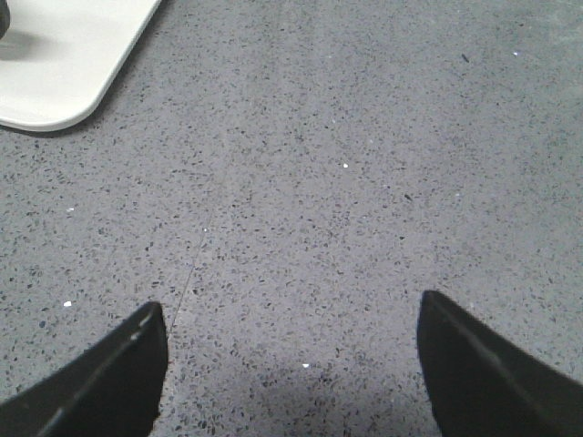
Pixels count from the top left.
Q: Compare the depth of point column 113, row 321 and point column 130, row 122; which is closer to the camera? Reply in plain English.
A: Out of point column 113, row 321 and point column 130, row 122, closest to the camera is point column 113, row 321.
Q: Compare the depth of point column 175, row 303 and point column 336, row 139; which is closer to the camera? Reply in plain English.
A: Out of point column 175, row 303 and point column 336, row 139, closest to the camera is point column 175, row 303.
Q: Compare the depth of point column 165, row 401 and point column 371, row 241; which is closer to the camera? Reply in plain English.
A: Out of point column 165, row 401 and point column 371, row 241, closest to the camera is point column 165, row 401.
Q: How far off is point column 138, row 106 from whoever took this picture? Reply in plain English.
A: The range from the camera to point column 138, row 106 is 31.3cm.
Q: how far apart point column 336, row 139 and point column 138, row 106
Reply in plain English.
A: The vector from point column 336, row 139 to point column 138, row 106 has a length of 14.0cm.
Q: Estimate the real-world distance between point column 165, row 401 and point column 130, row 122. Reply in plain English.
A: Point column 165, row 401 and point column 130, row 122 are 18.1cm apart.
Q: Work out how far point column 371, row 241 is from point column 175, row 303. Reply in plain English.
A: Measured in 3D, the distance from point column 371, row 241 to point column 175, row 303 is 12.2cm.
